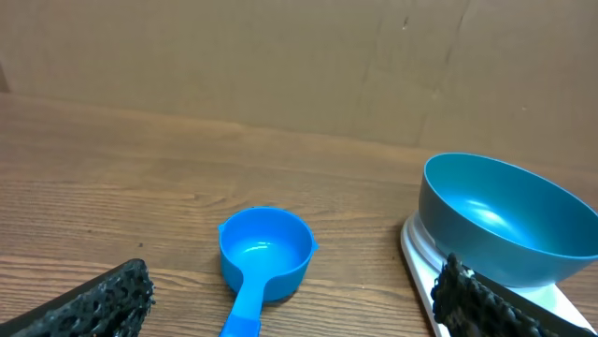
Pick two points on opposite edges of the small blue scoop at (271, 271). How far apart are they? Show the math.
Physical size ≈ 7.2 cm
Edges: (222, 272), (305, 271)
Size in pixels = √((305 - 222)² + (272 - 271)²) = 83 px
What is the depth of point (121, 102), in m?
0.592
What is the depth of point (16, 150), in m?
0.417
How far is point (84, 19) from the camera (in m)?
0.518
